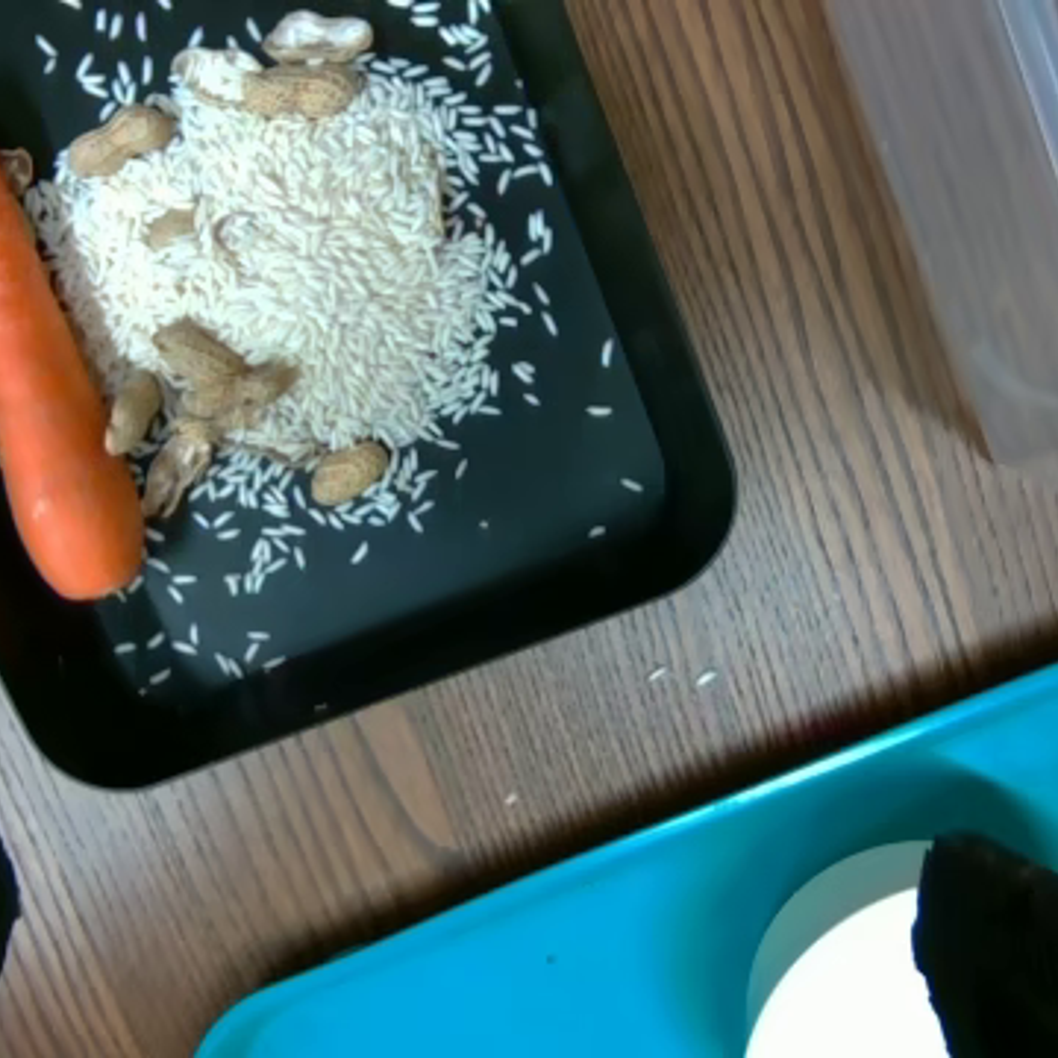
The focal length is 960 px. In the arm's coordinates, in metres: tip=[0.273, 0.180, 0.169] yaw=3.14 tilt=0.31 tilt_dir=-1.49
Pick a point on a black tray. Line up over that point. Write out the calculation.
Black tray: pixel (480, 586)
Going straight down, the gripper lands at: (478, 558)
Error right in the picture ≈ 0.000 m
Error up in the picture ≈ -0.008 m
Picture right, in the arm's axes = (cos(yaw), sin(yaw)) = (cos(3.14), sin(3.14)) = (-1.000, 0.002)
Picture up, in the arm's axes = (-sin(yaw), cos(yaw)) = (-0.002, -1.000)
Move = error right · picture right + error up · picture up = 0.000 · (-1.000, 0.002) + (-0.008) · (-0.002, -1.000) = (0.000, 0.008) m
Goal = tip + move = (0.273, 0.180) + (0.000, 0.008) = (0.273, 0.188) m
Length of the move = √(0.000² + 0.008²) = 0.008 m
Lined up before moving (within 0.02 m)? 0.008 < 0.02, so yes
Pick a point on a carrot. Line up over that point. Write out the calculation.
Carrot: pixel (69, 483)
Going straight down, the gripper lands at: (478, 558)
Error right in the picture ≈ -0.103 m
Error up in the picture ≈ 0.023 m
Picture right, in the arm's axes = (cos(yaw), sin(yaw)) = (cos(3.14), sin(3.14)) = (-1.000, 0.002)
Picture up, in the arm's axes = (-sin(yaw), cos(yaw)) = (-0.002, -1.000)
Move = error right · picture right + error up · picture up = -0.103 · (-1.000, 0.002) + 0.023 · (-0.002, -1.000) = (0.103, -0.023) m
Goal = tip + move = (0.273, 0.180) + (0.103, -0.023) = (0.376, 0.157) m
Length of the move = √(0.103² + (-0.023)²) = 0.106 m
Lined up before moving (within 0.02 m)? 0.106 ≥ 0.02, so no
